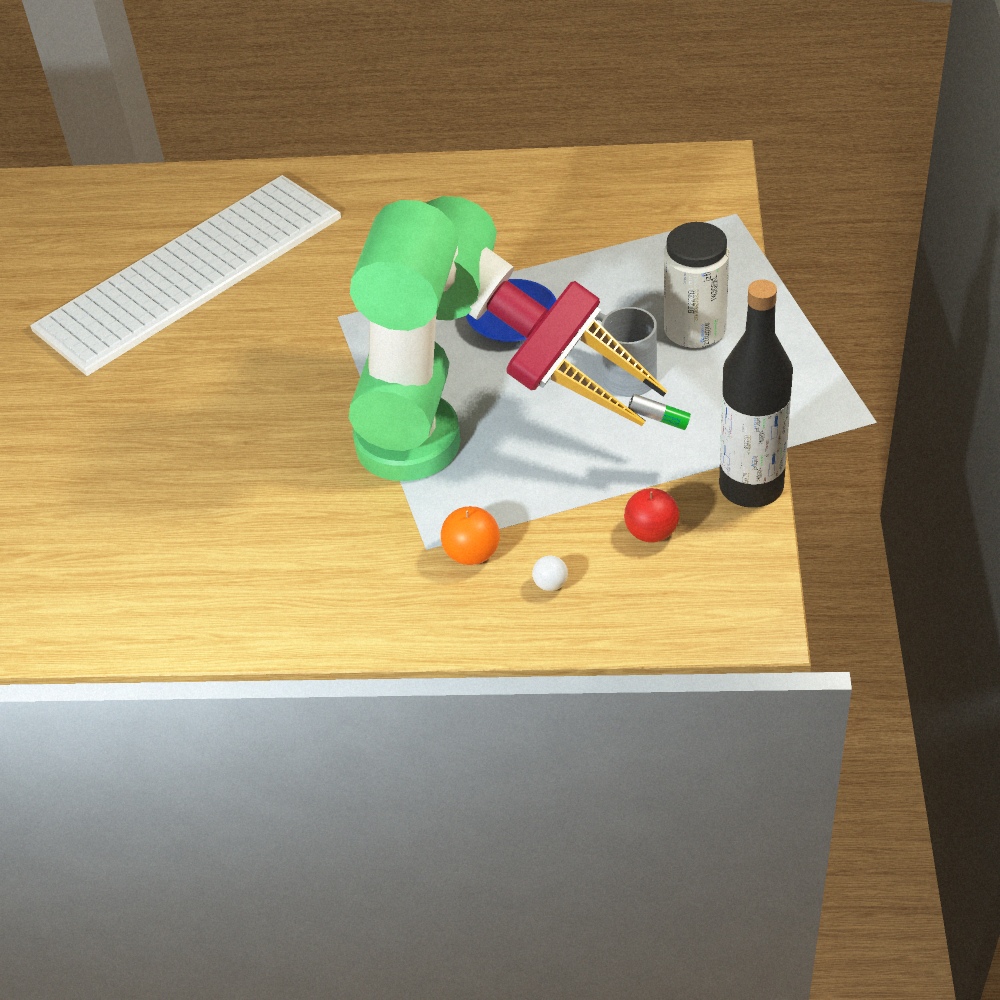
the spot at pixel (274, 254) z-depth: 2.36 metres
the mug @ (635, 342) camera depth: 2.07 metres
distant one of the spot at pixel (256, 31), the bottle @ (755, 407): The spot at pixel (256, 31)
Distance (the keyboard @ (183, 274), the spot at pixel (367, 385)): 0.48 metres
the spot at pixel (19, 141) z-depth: 4.05 metres
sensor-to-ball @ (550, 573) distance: 1.91 metres
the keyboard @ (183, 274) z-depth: 2.33 metres
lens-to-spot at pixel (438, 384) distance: 2.02 metres
